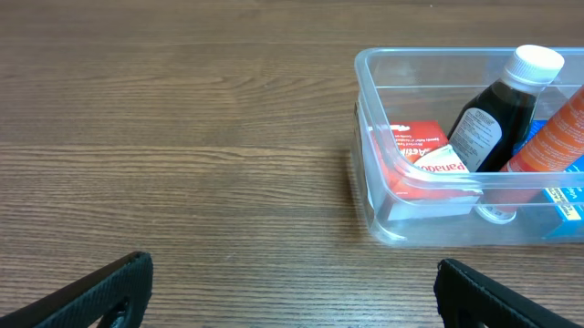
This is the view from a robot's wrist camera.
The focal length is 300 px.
**sideways and vertical correction to aim the gripper at the dark bottle at (497, 115)? Measure in centimetres.**
15.6 to the right, 0.8 up

**Quick check: fingertips to the red box at (424, 159), along the approach axis, how far? Measure in centimetres. Number only.**
15.3

**How far forward of the tool tip is the dark bottle at (497, 115), along the tool axis? Measure in centimetres. Number only.**
14.8

**left/right distance from the fingertips to the red box at (424, 159)
Measure in centimetres.**
10.9 to the right

